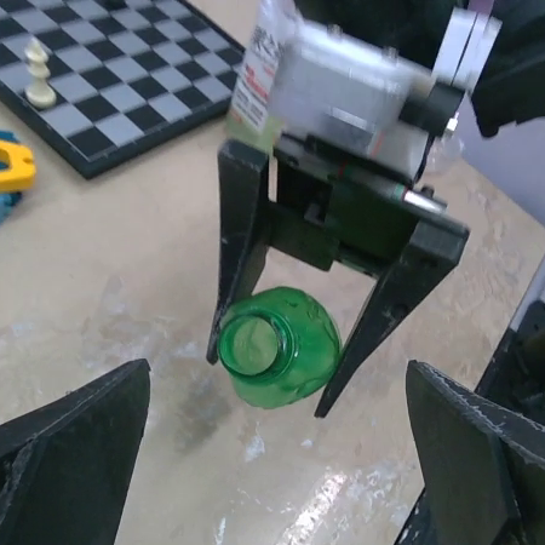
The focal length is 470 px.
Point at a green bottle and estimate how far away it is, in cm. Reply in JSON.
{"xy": [279, 339], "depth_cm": 19.0}
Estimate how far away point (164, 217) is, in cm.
47.9
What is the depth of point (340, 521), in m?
0.386
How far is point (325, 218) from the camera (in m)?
0.229
